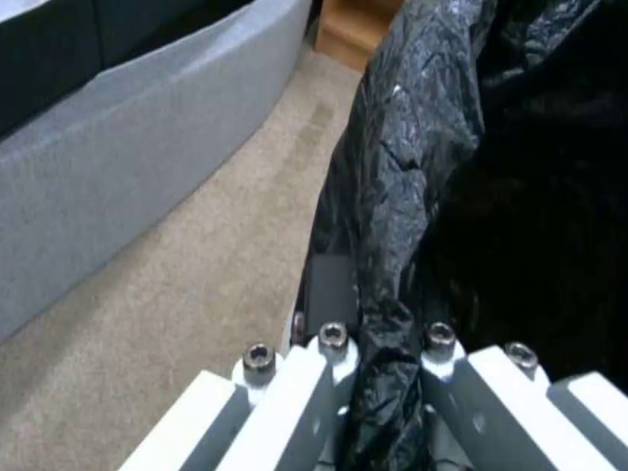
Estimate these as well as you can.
Q1. what is distance of the point at (101, 48) to the camera
a. 24 centimeters
b. 42 centimeters
A1. b

Q2. what is distance of the point at (161, 323) to the camera
a. 105 centimeters
b. 22 centimeters
c. 48 centimeters
d. 228 centimeters
A2. c

Q3. Where along the depth axis is the bin near (496, 164), counting from the camera?
a. 20 centimeters
b. 42 centimeters
c. 178 centimeters
d. 86 centimeters
A3. a

Q4. If I'm looking through this camera, how far away is the point at (526, 109)?
a. 18 centimeters
b. 33 centimeters
A4. a

Q5. Where along the depth axis is the point at (332, 20), counting from the camera?
a. 199 centimeters
b. 104 centimeters
c. 54 centimeters
A5. b

Q6. How far is the point at (596, 352) from me, looking through this camera?
a. 21 centimeters
b. 47 centimeters
A6. a

Q7. Straight-line distance, the bin near (496, 164) to the point at (161, 323)?
a. 42 centimeters
b. 80 centimeters
A7. a

Q8. In this image, is the point at (181, 178) over 34 centimeters away from the camera?
a. Yes
b. No
A8. a

